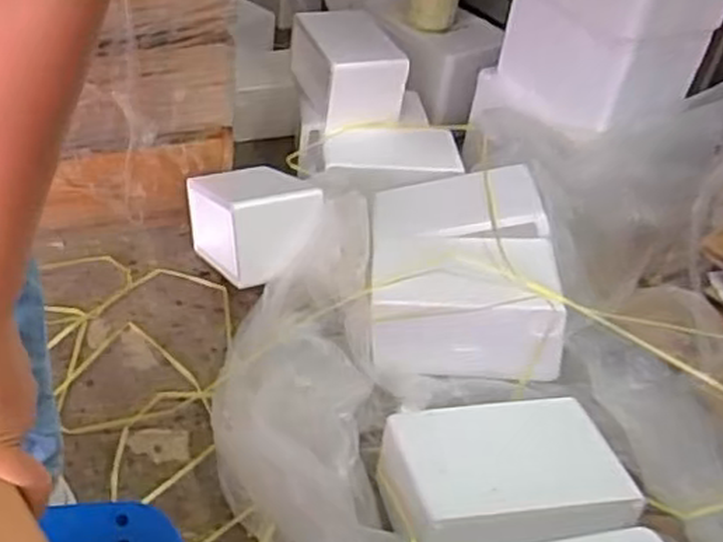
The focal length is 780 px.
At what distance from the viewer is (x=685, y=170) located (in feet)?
3.797

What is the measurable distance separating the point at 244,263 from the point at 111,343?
223mm

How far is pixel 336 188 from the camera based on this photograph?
3.733 ft

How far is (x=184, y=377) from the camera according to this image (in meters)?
1.063

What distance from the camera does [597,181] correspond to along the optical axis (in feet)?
3.939

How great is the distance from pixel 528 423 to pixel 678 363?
18.3cm

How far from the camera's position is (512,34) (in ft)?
4.358

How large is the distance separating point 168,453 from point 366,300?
319 millimetres

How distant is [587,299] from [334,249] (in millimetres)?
317

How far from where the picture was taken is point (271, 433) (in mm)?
936

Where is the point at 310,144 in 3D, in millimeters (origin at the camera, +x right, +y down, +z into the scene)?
(-98, -225, 1394)

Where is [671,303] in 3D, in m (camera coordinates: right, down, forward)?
(0.362, 0.032, 1.099)

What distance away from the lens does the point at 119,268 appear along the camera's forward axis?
1.208 m

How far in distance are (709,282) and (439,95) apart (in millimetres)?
629

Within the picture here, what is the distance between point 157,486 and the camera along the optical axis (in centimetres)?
92.7

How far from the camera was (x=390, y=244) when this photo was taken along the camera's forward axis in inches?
44.93

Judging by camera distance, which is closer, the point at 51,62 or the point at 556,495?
the point at 51,62

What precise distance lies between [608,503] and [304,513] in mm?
312

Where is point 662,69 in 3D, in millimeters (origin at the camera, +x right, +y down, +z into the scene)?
(426, -307, 1283)
